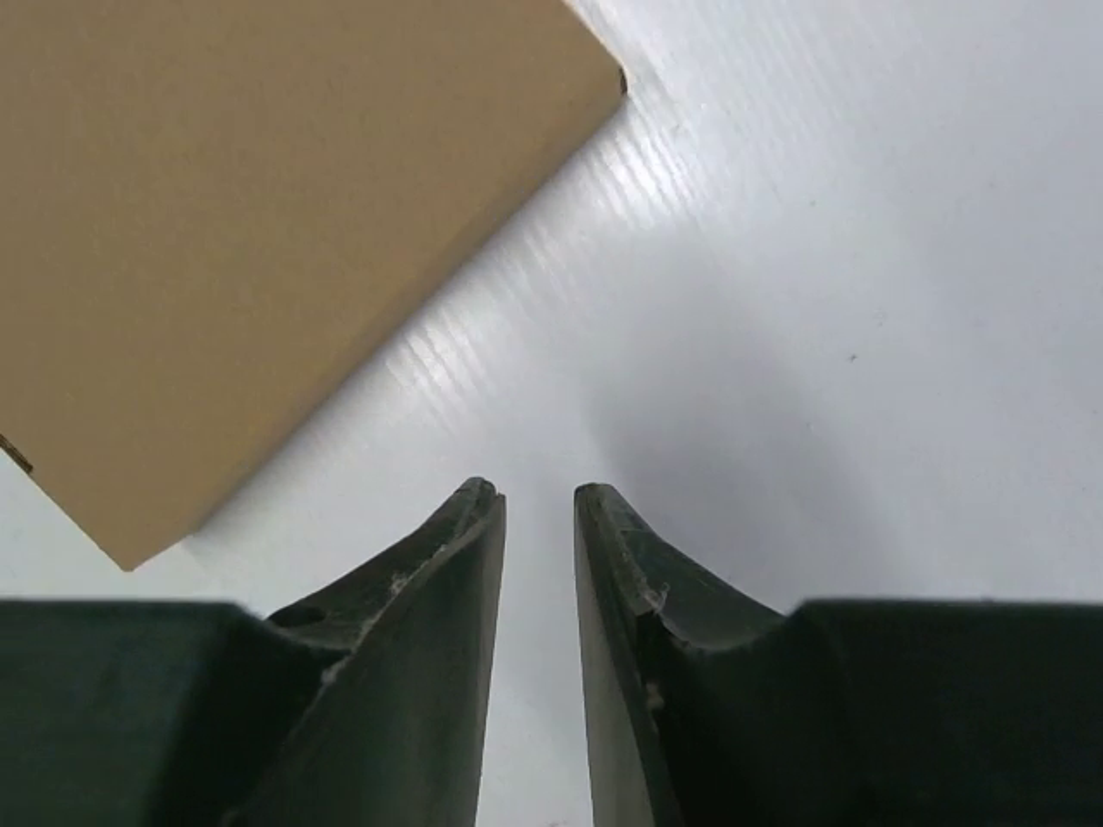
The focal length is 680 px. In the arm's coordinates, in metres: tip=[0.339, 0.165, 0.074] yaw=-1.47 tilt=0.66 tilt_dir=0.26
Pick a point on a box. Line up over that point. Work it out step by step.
Box: pixel (259, 224)
Where the gripper would land: (563, 425)
Error right in the image ≈ -0.077 m
Error up in the image ≈ 0.059 m
Image right, in the arm's axes = (cos(yaw), sin(yaw)) = (cos(-1.47), sin(-1.47)) = (0.101, -0.995)
Image up, in the arm's axes = (-sin(yaw), cos(yaw)) = (0.995, 0.101)
Move = error right * image right + error up * image up = -0.077 * (0.101, -0.995) + 0.059 * (0.995, 0.101) = (0.051, 0.083) m
Goal = tip + move = (0.339, 0.165) + (0.051, 0.083) = (0.390, 0.248) m
Length of the move = sqrt(0.051^2 + 0.083^2) = 0.097 m
Lined up before moving (within 0.02 m)? 0.097 >= 0.02, so no
